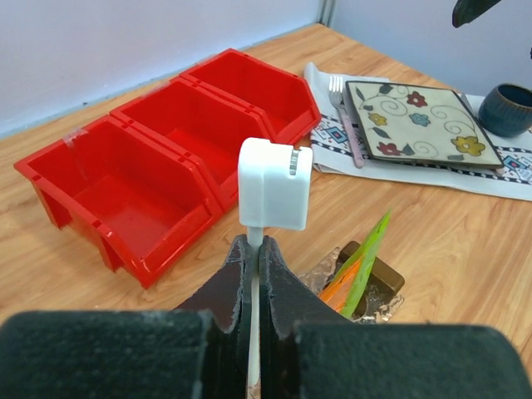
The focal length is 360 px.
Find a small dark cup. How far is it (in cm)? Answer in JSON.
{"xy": [511, 108], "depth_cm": 57.8}
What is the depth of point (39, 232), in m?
0.40
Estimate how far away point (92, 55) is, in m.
0.55
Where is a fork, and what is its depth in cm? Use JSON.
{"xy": [345, 120], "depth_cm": 58.6}
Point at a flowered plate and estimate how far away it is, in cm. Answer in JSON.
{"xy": [420, 120], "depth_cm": 60.2}
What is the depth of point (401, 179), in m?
0.51
